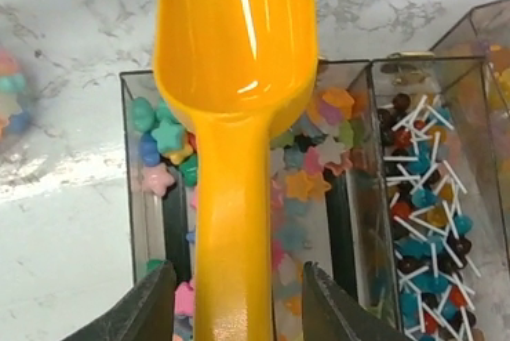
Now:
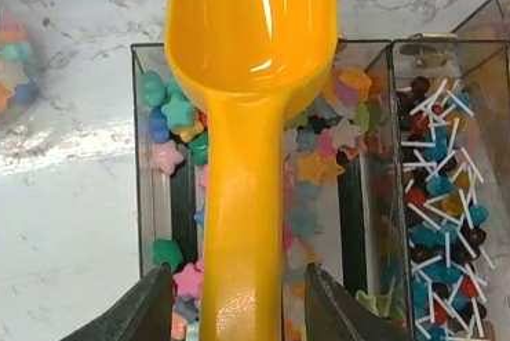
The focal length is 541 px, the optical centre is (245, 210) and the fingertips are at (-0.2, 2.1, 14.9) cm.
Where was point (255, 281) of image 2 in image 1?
[246, 293]
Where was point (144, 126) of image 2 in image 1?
[135, 150]
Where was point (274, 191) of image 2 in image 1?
[263, 206]
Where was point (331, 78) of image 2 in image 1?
[314, 97]
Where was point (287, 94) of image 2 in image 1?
[272, 112]
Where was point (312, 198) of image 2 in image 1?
[300, 214]
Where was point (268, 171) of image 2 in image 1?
[255, 187]
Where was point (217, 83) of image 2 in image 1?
[205, 105]
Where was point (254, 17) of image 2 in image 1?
[239, 41]
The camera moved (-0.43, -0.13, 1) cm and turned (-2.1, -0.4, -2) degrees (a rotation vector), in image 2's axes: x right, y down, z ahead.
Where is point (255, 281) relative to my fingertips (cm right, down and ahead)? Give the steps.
In image 1: (246, 293)
Lens distortion: small
With the camera's turn undone = (246, 293) rotated by (2.1, 0.4, 2) degrees = (247, 273)
Shift in x = 247 − 255 = -8 px, too small to triangulate
Depth ≈ 14.8 cm
Right of the camera = (x − centre x) × depth ÷ focal length = (255 − 245) × 14.8 ÷ 541 = 0.3 cm
Down from the camera = (y − centre y) × depth ÷ focal length = (281 − 210) × 14.8 ÷ 541 = 1.9 cm
Offset = (right, down, depth) − fingertips = (0.3, 1.9, 14.8) − (-0.2, 2.1, 14.9) = (0.5, -0.2, -0.1) cm
Between the fingers? yes
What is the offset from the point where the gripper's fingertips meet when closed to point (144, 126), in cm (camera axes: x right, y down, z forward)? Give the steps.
In image 1: (135, 150)
Lens distortion: small
With the camera's turn undone = (135, 150) rotated by (2.1, 0.4, 2) degrees = (141, 126)
Shift in x = 141 − 144 = -3 px, too small to triangulate
Depth ≈ 35.0 cm
Right of the camera = (x − centre x) × depth ÷ focal length = (144 − 245) × 35.0 ÷ 541 = -6.5 cm
Down from the camera = (y − centre y) × depth ÷ focal length = (126 − 210) × 35.0 ÷ 541 = -5.4 cm
Offset = (right, down, depth) − fingertips = (-6.5, -5.4, 35.0) − (-0.2, 2.1, 14.9) = (-6.3, -7.5, 20.1) cm
Between the fingers? no
